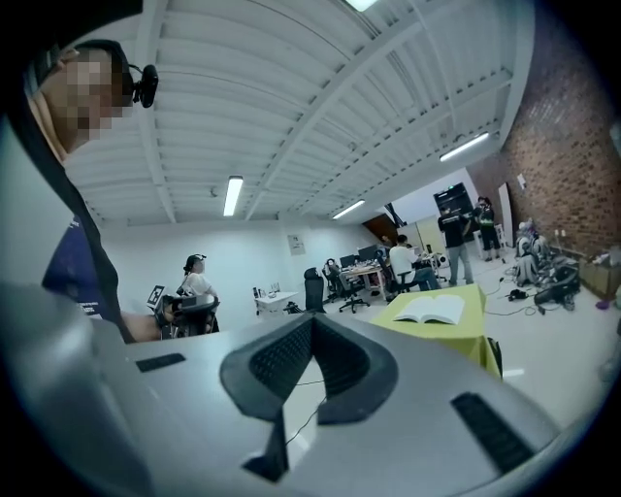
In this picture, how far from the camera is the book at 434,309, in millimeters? 576
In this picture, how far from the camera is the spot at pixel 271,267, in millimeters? 3684
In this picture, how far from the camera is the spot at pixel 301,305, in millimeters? 3722
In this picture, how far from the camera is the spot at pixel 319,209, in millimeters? 4823
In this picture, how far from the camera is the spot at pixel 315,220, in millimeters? 4944
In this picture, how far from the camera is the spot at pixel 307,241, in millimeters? 4446
